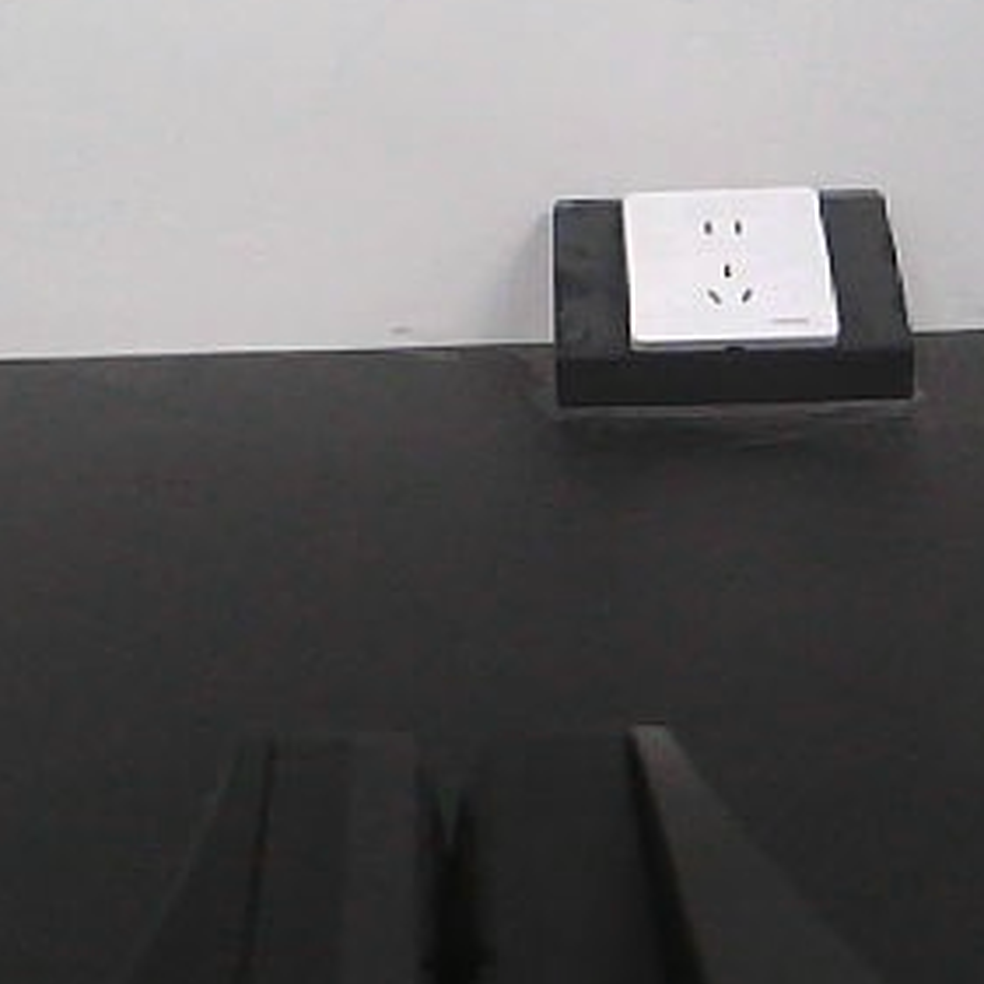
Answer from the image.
What's the camera's distance to the wall socket at (x=726, y=260)? Answer: about 72.9 cm
How wide must the gripper open to fit around the wall socket at (x=726, y=260)? Answer: about 8.3 cm
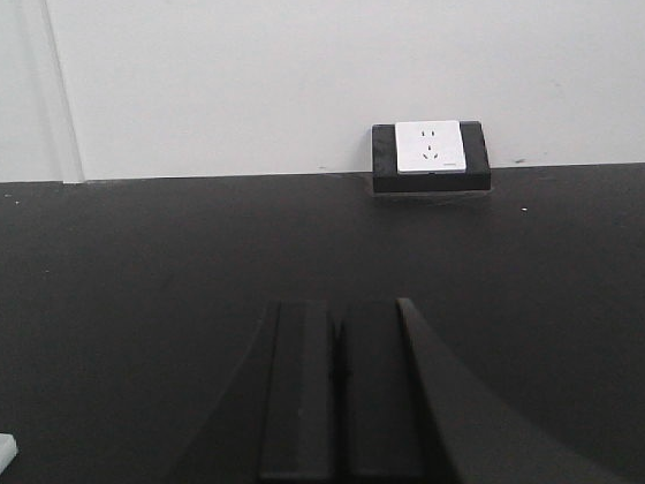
What's the camera's distance to the wall socket at (x=429, y=144)? Answer: about 72.9 cm
